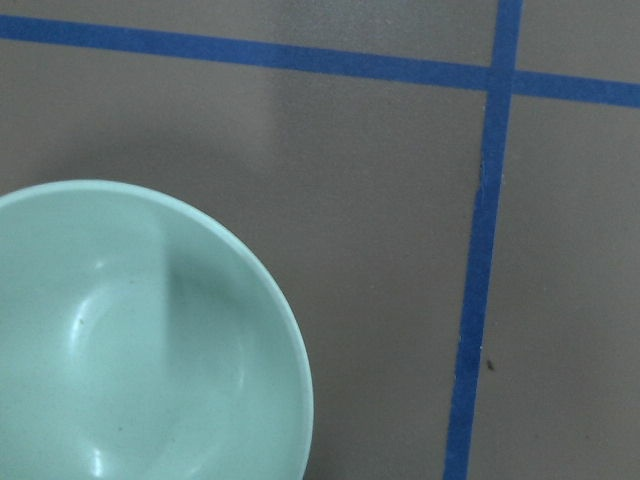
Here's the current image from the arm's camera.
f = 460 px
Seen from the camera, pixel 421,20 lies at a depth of 19.5 centimeters.
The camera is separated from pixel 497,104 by 19.6 centimeters.
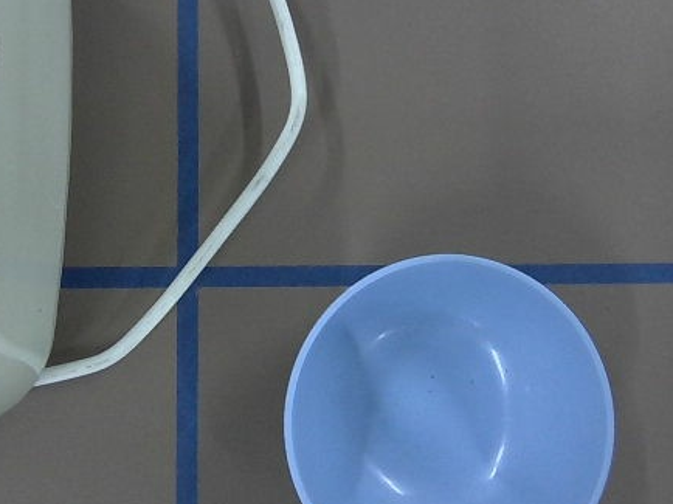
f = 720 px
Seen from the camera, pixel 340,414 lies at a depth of 32.1 centimeters.
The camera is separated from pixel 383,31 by 34.4 centimeters.
